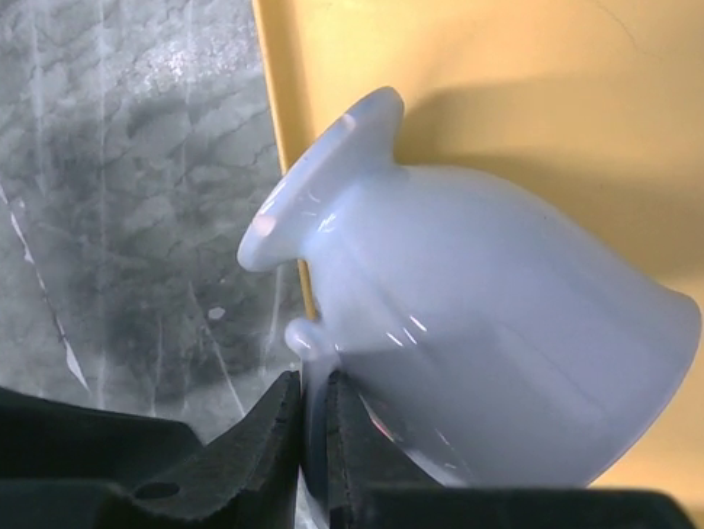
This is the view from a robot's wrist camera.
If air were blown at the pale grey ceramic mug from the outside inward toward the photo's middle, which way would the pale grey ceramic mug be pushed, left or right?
left

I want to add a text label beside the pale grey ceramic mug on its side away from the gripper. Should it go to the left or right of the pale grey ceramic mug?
right

